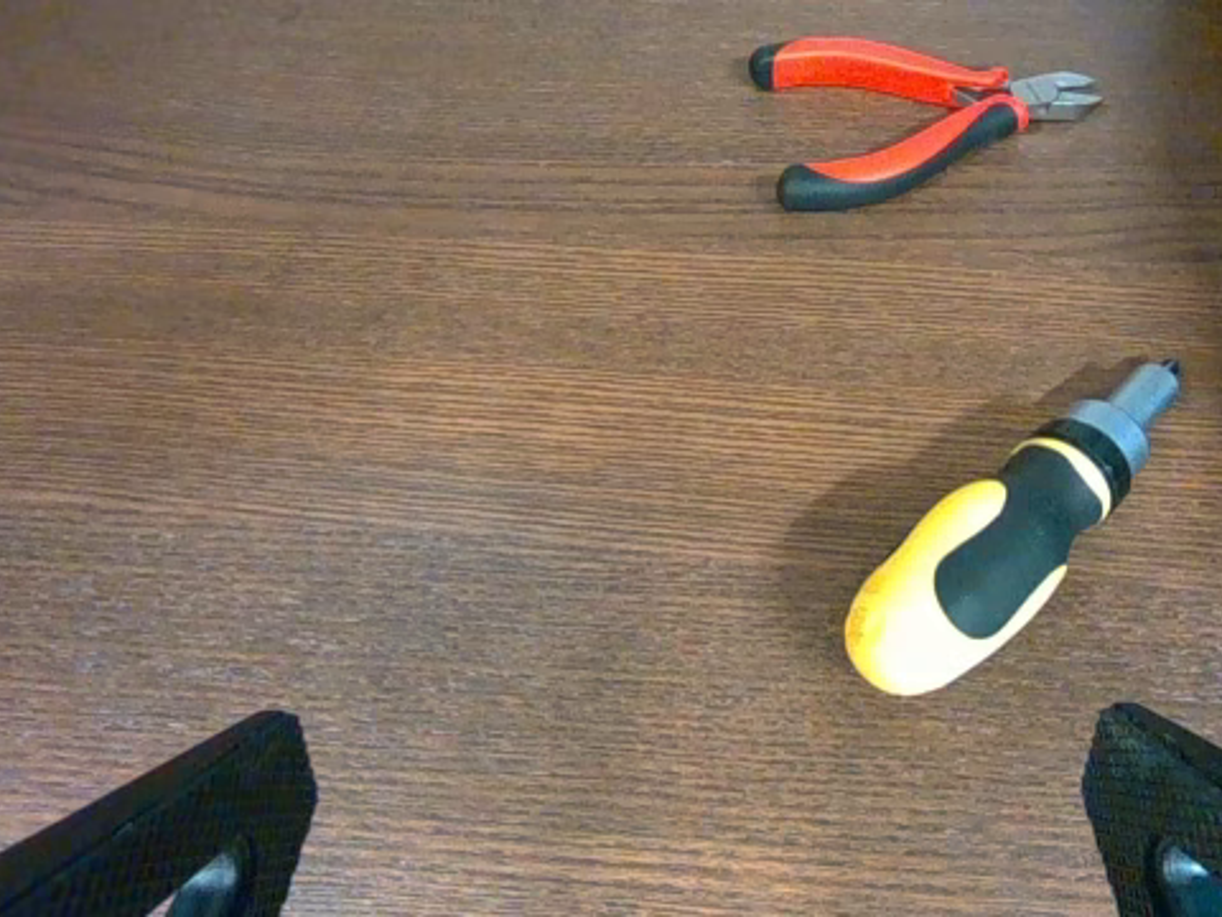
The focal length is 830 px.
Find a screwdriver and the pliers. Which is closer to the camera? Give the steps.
Screwdriver: pixel (971, 574), depth ≈ 16.3 cm
Pliers: pixel (999, 103), depth ≈ 25.2 cm
Comparison: 16.3 < 25.2
Closer: screwdriver
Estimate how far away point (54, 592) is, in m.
0.20
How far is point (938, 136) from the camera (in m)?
0.25
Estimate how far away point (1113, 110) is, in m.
0.27
